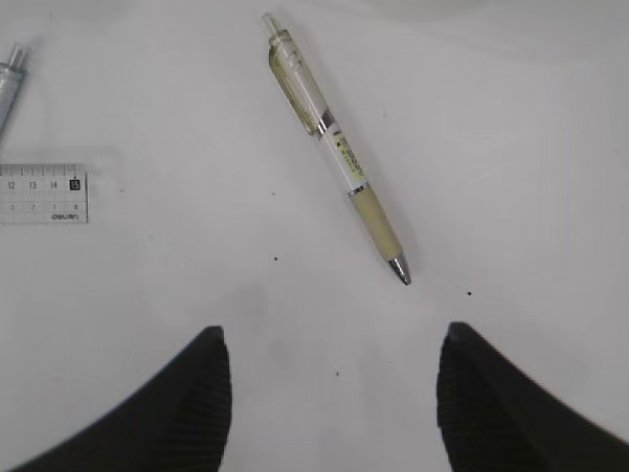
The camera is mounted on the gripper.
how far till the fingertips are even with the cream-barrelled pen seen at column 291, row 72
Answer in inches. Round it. 6in
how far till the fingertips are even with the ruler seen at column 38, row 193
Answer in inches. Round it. 6in
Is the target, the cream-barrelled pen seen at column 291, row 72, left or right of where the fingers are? left
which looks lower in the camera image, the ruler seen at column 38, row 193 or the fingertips the fingertips
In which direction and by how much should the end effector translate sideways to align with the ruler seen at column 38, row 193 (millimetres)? left by 143mm
